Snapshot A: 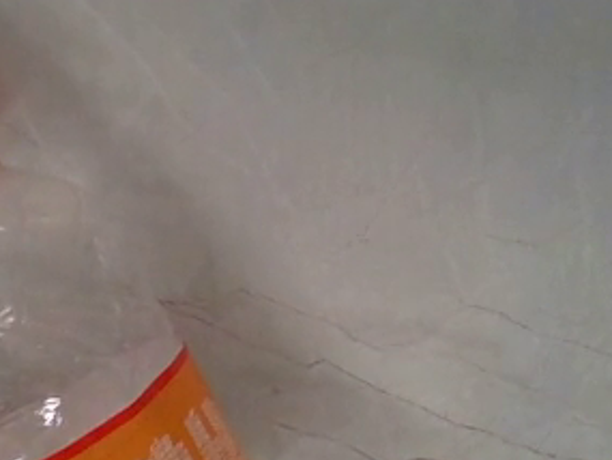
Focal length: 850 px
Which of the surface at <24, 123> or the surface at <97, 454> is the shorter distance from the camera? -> The surface at <97, 454>.
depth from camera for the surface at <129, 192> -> 17.1 cm.
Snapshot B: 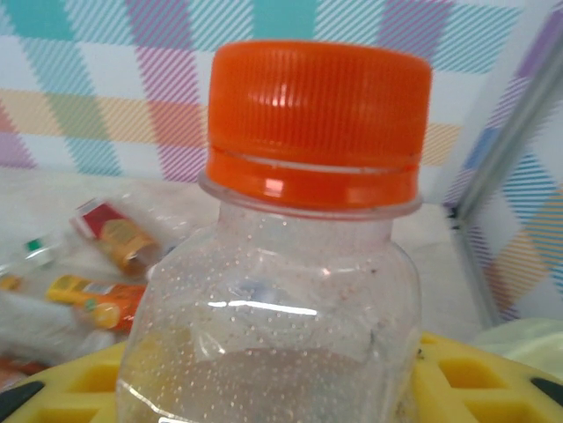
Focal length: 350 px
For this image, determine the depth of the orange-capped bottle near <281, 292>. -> 6.7 cm.
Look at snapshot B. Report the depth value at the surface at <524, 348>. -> 17.5 cm.
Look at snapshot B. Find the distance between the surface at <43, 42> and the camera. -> 51.3 cm.
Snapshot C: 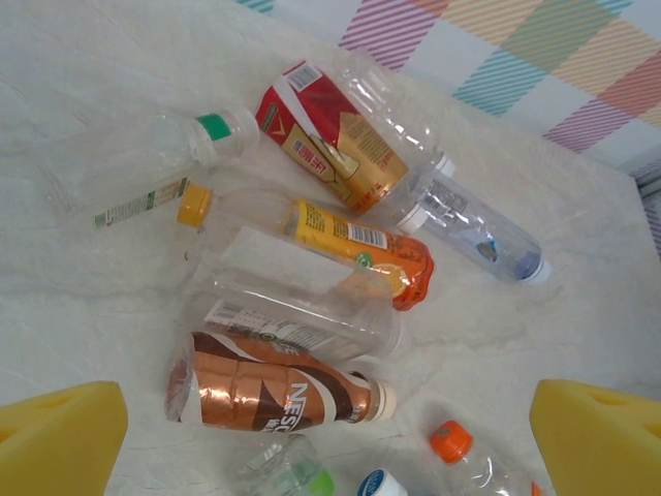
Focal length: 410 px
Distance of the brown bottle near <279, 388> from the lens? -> 24.9 cm.
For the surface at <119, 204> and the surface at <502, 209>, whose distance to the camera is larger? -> The surface at <502, 209>.
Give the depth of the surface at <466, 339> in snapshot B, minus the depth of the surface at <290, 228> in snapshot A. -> 30.8 cm.
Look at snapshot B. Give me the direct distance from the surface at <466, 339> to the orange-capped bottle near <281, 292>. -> 52.9 cm.
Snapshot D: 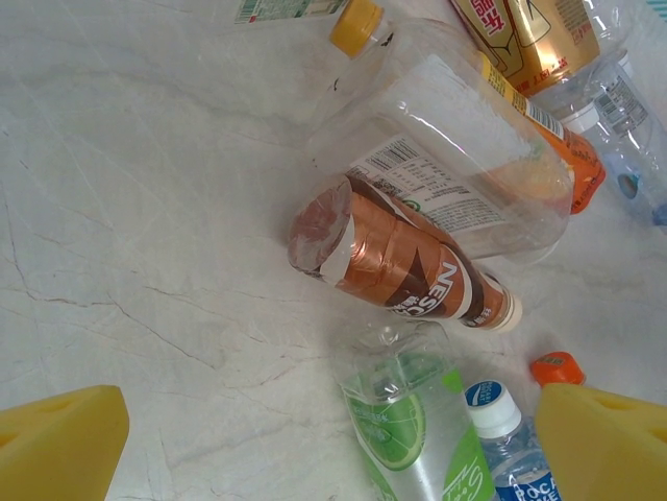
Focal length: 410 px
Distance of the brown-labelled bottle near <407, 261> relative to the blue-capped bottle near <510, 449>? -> 13.6 cm.
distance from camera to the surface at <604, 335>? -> 35.8 cm.
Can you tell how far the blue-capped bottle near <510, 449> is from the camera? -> 23.8 cm.
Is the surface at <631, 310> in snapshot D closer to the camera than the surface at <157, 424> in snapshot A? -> No.
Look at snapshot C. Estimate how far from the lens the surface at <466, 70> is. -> 51.9 cm.
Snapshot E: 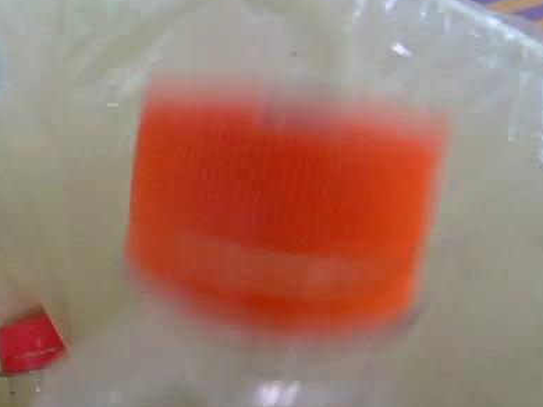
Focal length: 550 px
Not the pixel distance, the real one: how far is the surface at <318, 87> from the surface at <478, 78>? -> 4.0 cm.
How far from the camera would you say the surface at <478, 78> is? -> 14.5 cm.
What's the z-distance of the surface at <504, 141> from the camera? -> 15.1 cm.
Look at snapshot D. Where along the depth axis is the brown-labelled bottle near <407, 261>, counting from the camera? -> 20.1 cm.
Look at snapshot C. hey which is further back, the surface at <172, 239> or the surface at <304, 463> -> The surface at <172, 239>.
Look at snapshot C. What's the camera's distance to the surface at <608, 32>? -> 46.5 cm.
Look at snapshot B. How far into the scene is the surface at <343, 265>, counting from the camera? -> 7.2 cm.
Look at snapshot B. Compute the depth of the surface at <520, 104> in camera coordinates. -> 52.4 cm.
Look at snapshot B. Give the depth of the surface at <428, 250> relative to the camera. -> 60.0 cm.
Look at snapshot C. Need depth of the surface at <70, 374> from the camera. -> 25.7 cm.
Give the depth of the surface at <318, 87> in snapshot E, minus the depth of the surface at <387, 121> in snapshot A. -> -4.1 cm.
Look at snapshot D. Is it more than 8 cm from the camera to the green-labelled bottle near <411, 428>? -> Yes.
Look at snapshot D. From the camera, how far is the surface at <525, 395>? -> 30.9 cm.
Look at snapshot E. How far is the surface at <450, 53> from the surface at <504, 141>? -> 2.8 cm.
